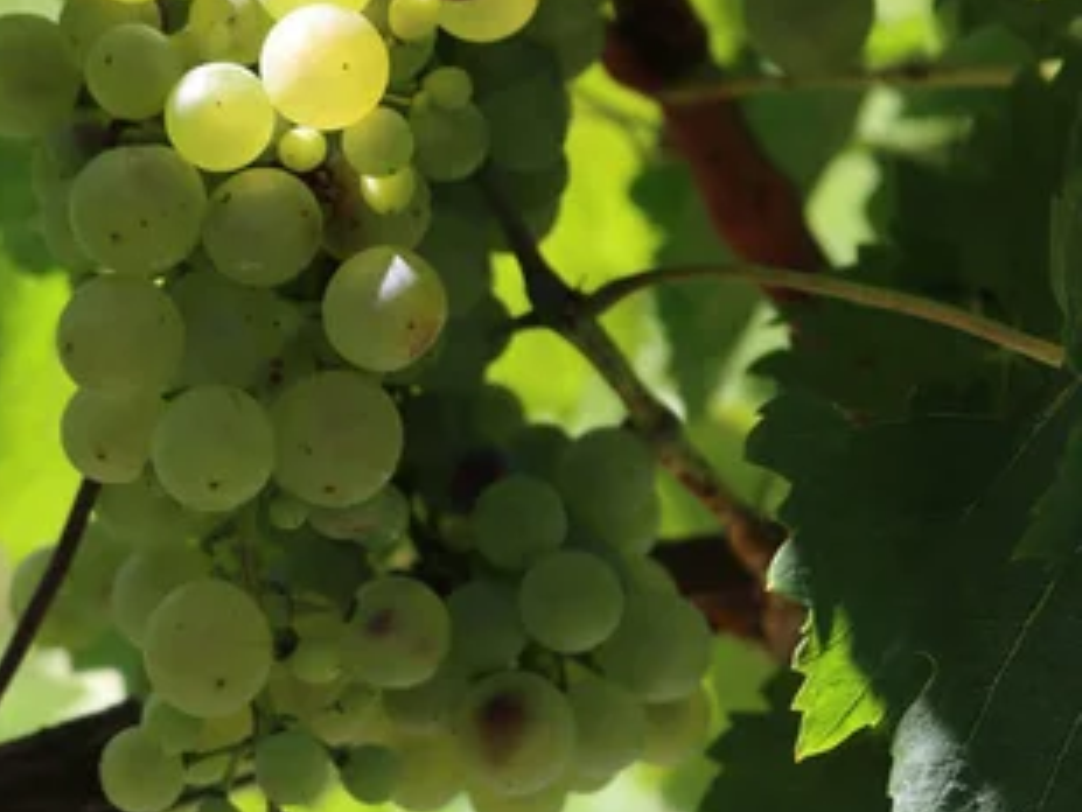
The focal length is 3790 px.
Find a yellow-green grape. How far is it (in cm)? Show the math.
Location: (138, 208)
Edge pixels: (71, 211), (204, 208)
Span in pixels = √((204 - 71)² + (211 - 208)²) = 133 px
Physical span ≈ 1.4 cm
Depth = focal length × physical span / span in pixels = 3790 × 1.4 / 133 = 39.9 cm
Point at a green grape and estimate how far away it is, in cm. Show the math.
Location: (656, 638)
Edge pixels: (646, 558), (663, 701)
Span in pixels = √((663 - 646)² + (701 - 558)²) = 144 px
Physical span ≈ 1.7 cm
Depth = focal length × physical span / span in pixels = 3790 × 1.7 / 144 = 44.7 cm
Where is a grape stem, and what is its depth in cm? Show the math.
Location: (838, 292)
Edge pixels: (583, 295), (1062, 348)
Span in pixels = √((1062 - 583)² + (348 - 295)²) = 482 px
Physical span ≈ 5.3 cm
Depth = focal length × physical span / span in pixels = 3790 × 5.3 / 482 = 41.7 cm
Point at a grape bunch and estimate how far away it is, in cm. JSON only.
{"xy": [330, 222], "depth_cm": 41.4}
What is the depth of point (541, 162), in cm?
43.5
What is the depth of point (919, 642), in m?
0.40
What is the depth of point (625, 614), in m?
0.44
